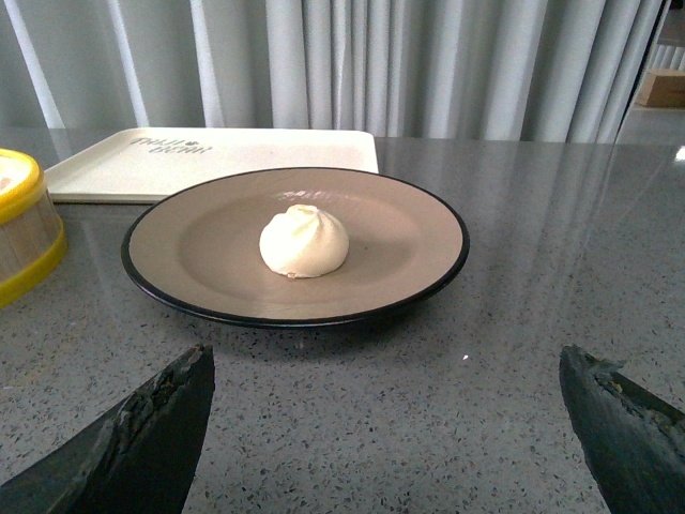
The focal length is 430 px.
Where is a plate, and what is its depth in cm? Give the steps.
Position in the image: (191, 254)
Edges: (122, 247), (468, 247)
Size in pixels = 468 − 122 = 346 px
Actual size ≈ 21.0 cm
Distance from the camera = focal length × actual size / size in pixels = 430 × 21.0 / 346 = 26.1 cm
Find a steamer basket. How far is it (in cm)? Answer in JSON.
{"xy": [32, 229], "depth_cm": 30.5}
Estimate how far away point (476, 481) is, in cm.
18.1
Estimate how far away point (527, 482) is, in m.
0.181
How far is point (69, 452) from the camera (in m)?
0.065
